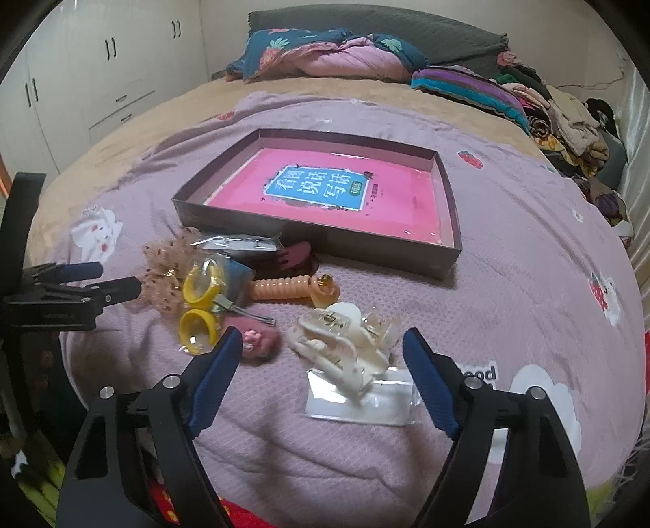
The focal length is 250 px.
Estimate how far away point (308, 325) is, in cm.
15.4
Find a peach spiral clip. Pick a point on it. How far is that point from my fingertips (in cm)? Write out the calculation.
Where the fingertips would meet: pixel (324, 335), depth ≈ 12.9 cm
Peach spiral clip: pixel (323, 290), depth ≈ 19.6 cm
Ahead = object depth - fingertip depth = 19.6 - 12.9 = 6.7 cm
Right of the fingertips ≈ 0.0 cm
Down from the fingertips ≈ -1.8 cm
Distance = sqrt(ahead^2 + right^2 + down^2) = sqrt(6.7^2 + 0.0^2 + (-1.8)^2) = 6.9 cm
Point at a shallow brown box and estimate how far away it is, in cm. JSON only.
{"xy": [219, 182], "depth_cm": 31.5}
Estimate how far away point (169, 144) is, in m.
0.401
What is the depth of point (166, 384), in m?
0.068
